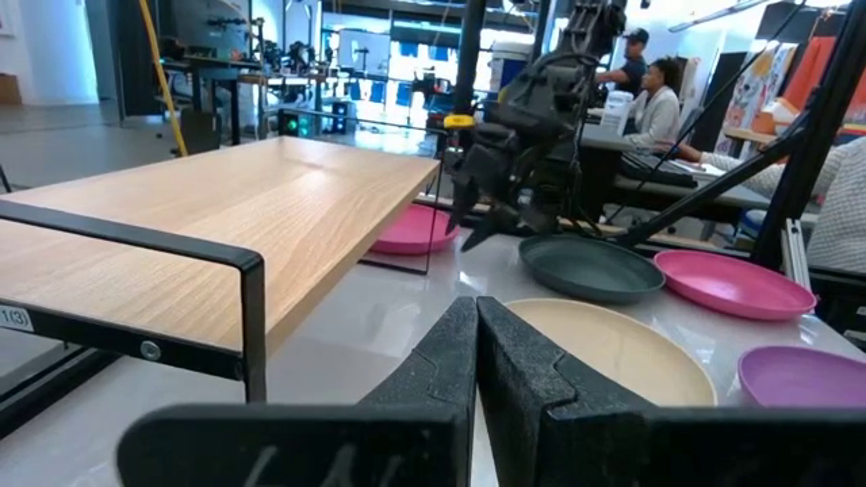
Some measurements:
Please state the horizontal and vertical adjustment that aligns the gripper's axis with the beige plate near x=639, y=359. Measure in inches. Move the gripper 7.1 inches to the right and 7.2 inches down.
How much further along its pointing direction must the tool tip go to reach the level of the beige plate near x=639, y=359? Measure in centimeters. Roughly 25.5 centimeters ahead of the tips.
